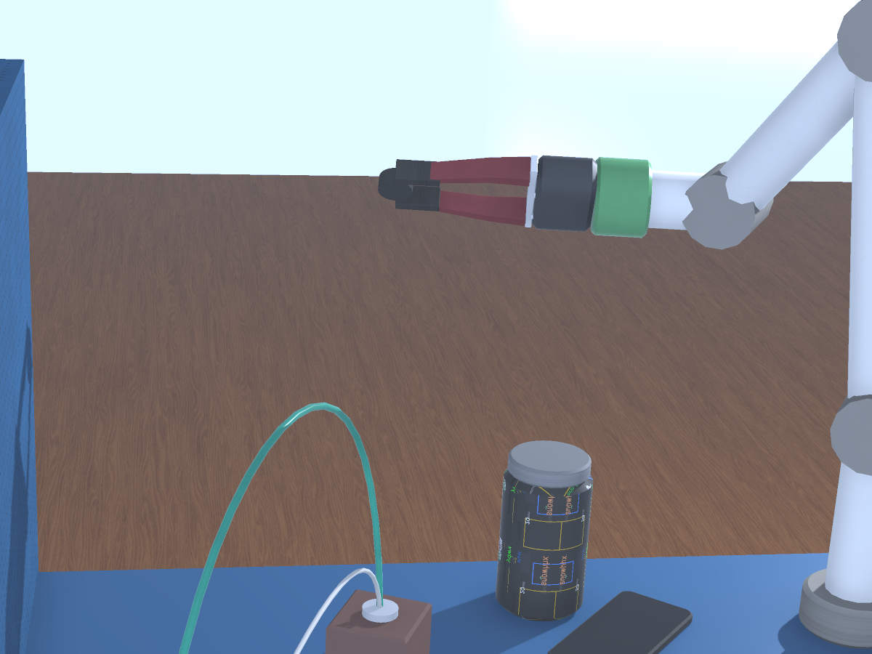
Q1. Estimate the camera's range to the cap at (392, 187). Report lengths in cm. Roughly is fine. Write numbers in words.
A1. One hundred forty-eight centimetres

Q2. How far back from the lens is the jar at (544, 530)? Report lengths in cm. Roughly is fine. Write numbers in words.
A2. One hundred thirty-nine centimetres

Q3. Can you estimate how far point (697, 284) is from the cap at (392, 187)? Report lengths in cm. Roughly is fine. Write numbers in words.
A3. Three hundred forty-four centimetres

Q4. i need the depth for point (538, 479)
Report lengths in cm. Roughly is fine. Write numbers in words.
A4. One hundred thirty-eight centimetres

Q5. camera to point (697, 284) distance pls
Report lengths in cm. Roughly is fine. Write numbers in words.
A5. Four hundred eighty-four centimetres

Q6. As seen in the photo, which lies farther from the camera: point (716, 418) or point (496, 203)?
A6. Point (716, 418)

